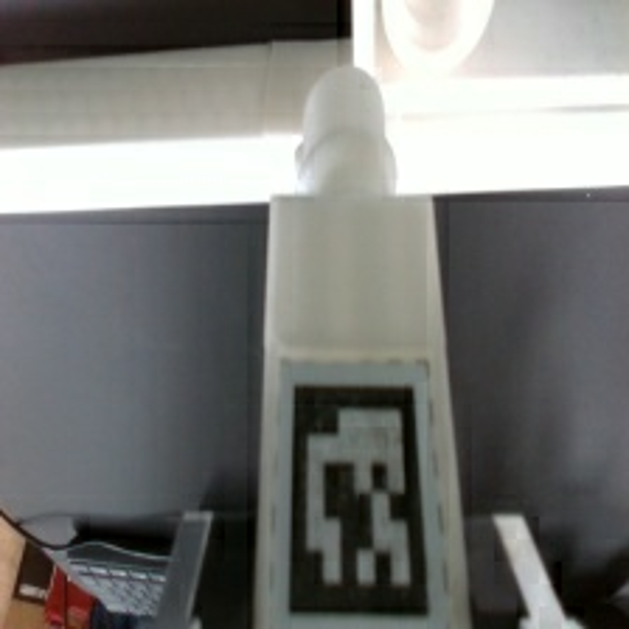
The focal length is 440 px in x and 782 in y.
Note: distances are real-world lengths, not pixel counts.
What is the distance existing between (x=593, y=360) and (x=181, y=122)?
25.1 cm

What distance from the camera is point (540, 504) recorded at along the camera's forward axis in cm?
37.7

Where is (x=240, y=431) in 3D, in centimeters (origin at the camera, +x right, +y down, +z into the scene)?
(-6.1, 5.3, 34.2)

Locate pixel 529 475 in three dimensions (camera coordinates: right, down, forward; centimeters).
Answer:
(16.6, 7.4, 35.2)

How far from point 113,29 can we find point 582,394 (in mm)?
296

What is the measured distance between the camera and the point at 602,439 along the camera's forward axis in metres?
0.32

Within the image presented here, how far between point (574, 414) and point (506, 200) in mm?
141

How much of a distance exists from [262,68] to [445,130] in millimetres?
72

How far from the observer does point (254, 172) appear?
0.566 ft

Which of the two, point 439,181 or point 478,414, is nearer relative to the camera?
point 439,181

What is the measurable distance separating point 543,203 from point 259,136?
138mm

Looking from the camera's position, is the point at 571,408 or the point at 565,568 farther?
the point at 565,568

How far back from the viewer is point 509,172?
167 millimetres

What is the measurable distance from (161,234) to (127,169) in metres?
0.07

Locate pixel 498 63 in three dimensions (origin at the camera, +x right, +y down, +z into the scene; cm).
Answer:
(6.2, -4.8, 15.3)

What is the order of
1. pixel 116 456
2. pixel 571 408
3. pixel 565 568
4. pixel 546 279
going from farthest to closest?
pixel 565 568, pixel 116 456, pixel 571 408, pixel 546 279

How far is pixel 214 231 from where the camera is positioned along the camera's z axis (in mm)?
236

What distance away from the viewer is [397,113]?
160 mm

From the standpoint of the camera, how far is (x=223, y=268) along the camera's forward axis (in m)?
0.25

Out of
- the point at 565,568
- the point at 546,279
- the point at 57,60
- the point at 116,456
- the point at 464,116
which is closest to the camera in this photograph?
the point at 464,116

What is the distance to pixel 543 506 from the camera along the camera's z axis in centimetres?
37.8

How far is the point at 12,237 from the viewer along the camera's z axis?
0.25m

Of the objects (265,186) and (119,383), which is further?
(119,383)
